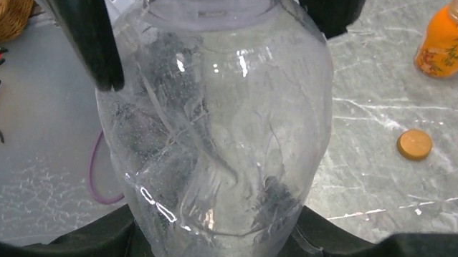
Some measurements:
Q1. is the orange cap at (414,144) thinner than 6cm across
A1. Yes.

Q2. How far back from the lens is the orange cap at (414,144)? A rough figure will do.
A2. Roughly 40cm.

